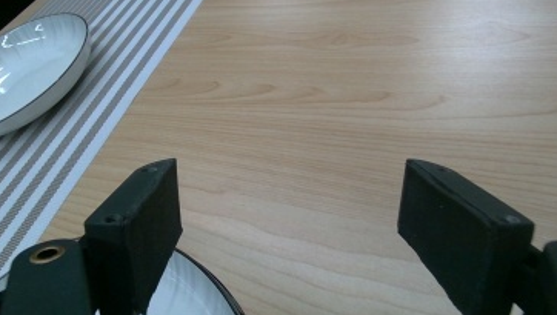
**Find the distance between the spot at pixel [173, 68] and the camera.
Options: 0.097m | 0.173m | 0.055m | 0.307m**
0.307m

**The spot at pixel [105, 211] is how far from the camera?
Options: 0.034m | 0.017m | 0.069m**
0.069m

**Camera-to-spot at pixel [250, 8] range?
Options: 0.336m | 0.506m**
0.336m

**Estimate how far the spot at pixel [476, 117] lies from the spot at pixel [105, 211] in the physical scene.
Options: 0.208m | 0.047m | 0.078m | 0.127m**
0.208m

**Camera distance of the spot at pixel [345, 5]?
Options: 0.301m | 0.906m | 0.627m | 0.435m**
0.301m

